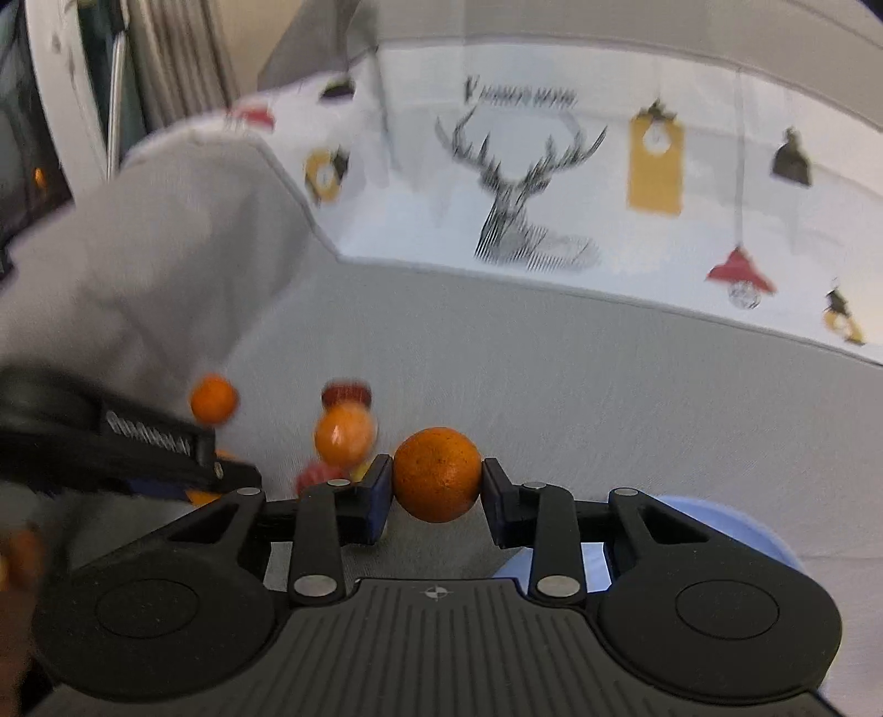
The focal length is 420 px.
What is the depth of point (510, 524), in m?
0.098
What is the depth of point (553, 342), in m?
0.309
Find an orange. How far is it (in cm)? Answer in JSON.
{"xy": [436, 466], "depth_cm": 13.4}
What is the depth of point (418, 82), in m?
0.406
